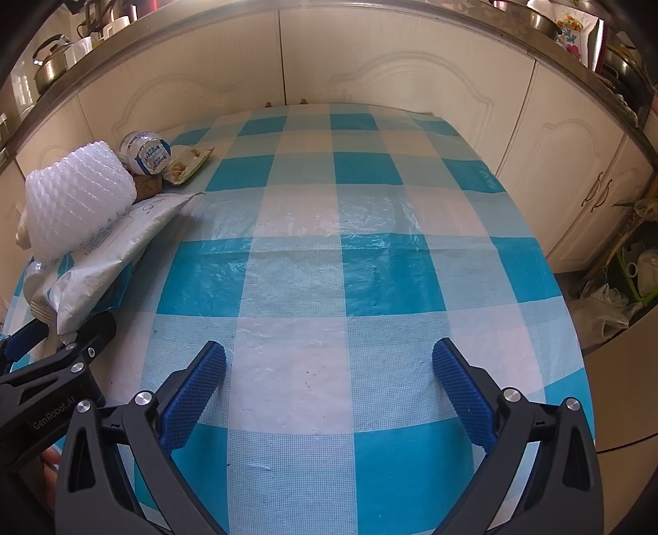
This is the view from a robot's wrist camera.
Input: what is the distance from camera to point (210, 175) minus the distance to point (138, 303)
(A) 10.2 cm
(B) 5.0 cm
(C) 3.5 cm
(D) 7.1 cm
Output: (D)
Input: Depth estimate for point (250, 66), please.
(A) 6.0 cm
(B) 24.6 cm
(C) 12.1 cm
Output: (B)
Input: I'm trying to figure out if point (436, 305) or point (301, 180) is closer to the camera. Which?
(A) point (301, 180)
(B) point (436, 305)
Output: (B)
